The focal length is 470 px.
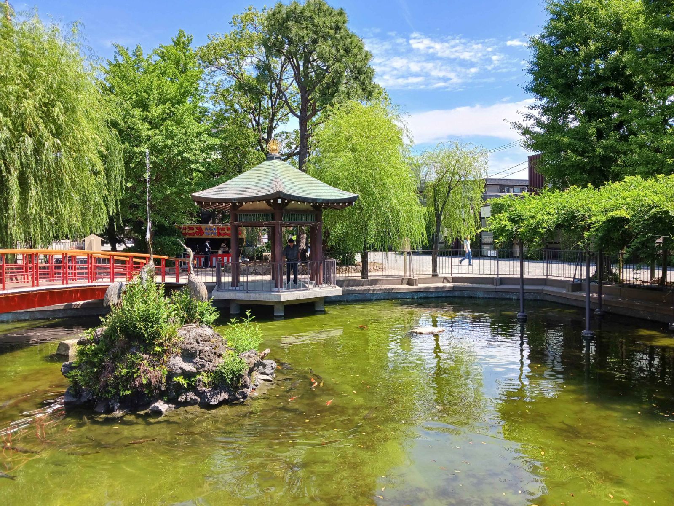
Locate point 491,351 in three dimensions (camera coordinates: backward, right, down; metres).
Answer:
(-11.73, 3.88, 2.45)

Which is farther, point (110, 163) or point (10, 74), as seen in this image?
point (110, 163)

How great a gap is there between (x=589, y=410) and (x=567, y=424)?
846 mm

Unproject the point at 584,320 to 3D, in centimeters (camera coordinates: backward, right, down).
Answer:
(-1526, 806, 220)

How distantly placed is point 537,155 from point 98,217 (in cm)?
3137

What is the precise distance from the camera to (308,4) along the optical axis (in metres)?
24.0

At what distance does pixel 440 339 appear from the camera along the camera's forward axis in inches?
514

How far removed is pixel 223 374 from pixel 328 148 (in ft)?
47.8

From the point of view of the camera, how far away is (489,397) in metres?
8.40

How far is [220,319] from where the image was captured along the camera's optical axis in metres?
16.4

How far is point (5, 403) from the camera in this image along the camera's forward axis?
8484 mm

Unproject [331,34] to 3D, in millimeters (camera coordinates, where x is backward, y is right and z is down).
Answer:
(-24125, -293, -11262)

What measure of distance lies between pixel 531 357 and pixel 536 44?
14.0 meters

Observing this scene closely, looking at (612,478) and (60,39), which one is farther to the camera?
(60,39)

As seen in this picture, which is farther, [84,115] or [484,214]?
[484,214]

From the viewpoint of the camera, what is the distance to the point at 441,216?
25109mm

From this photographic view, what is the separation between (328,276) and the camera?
17.7 m

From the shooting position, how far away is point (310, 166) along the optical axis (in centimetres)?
2252

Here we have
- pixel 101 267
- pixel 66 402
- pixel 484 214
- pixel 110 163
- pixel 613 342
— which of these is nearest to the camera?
pixel 66 402

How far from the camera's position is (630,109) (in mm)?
16781

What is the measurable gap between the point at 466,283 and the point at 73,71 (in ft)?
58.1

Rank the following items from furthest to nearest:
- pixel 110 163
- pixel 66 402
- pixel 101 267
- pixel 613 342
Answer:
pixel 110 163 > pixel 101 267 > pixel 613 342 > pixel 66 402

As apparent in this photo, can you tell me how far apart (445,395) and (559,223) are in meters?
6.58
